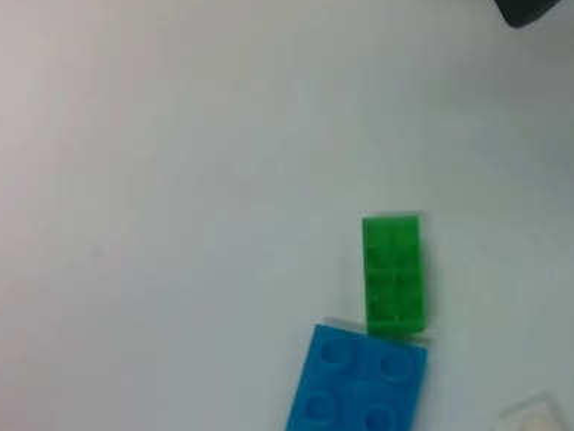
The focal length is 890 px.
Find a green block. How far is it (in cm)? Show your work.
Pixel: (390, 236)
Endpoints: (365, 276), (423, 274)
Size in the image = sqrt((423 - 365)^2 + (276 - 274)^2) = 58 px
True size ≈ 1.5 cm
Distance from the camera = focal length * true size / size in the image = 890 * 1.5 / 58 = 23.0 cm
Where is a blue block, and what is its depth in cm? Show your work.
Pixel: (360, 383)
Endpoints: (300, 381), (415, 408)
Size in the image = sqrt((415 - 300)^2 + (408 - 381)^2) = 118 px
True size ≈ 3.0 cm
Distance from the camera = focal length * true size / size in the image = 890 * 3.0 / 118 = 22.6 cm
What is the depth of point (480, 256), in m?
0.253
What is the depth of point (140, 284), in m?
0.249
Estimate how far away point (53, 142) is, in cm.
26.4
